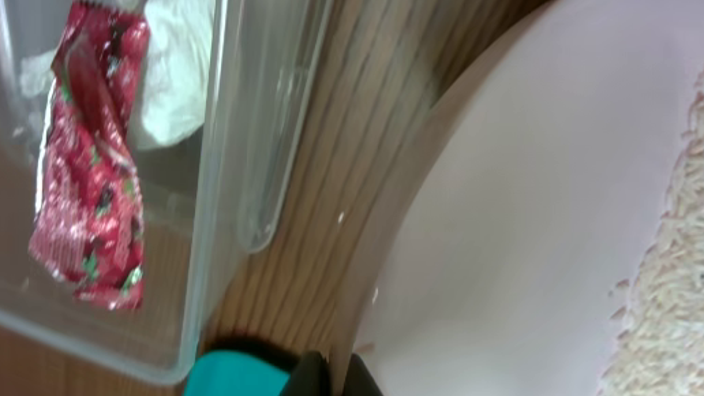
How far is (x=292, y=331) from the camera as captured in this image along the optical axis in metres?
0.31

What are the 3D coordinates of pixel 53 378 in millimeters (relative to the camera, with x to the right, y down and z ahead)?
(-304, 184, 427)

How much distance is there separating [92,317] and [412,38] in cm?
19.9

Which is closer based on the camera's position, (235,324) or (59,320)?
(59,320)

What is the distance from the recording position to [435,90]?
210 mm

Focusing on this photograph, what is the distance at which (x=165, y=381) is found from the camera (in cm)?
18.9

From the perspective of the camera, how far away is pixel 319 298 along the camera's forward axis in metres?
0.29

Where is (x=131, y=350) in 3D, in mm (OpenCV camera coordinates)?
(-102, 70, 196)

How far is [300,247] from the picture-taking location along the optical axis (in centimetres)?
27.3

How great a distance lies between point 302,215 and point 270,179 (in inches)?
1.24

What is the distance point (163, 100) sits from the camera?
0.653ft

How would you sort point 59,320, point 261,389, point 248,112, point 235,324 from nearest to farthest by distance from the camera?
point 248,112, point 59,320, point 235,324, point 261,389

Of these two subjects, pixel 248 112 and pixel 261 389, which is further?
pixel 261 389

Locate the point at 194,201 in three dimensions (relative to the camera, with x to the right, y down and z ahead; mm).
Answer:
(-98, 2, 270)

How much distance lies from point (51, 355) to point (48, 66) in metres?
0.30

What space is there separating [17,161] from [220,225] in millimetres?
204

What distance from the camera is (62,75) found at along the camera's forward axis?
17.4 cm

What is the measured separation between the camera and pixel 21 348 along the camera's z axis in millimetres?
413

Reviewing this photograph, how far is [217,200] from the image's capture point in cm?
15.1

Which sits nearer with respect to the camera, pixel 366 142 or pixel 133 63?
pixel 133 63

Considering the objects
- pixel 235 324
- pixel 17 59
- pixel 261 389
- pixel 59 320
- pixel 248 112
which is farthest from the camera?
pixel 261 389

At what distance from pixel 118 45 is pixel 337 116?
103 mm

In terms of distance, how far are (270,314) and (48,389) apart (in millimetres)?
319
